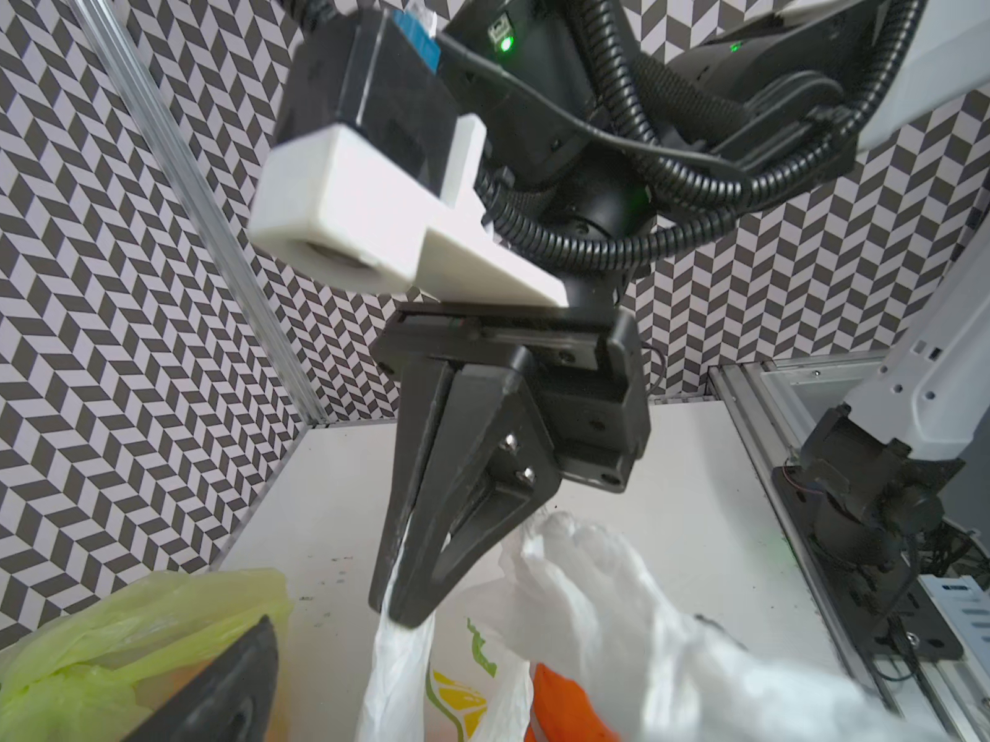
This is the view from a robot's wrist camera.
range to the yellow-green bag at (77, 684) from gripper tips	14 in
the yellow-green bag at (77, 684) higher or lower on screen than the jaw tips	lower
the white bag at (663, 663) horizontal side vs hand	right
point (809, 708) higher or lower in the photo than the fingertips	lower
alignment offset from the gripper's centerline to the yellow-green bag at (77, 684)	left by 10 in; down by 8 in
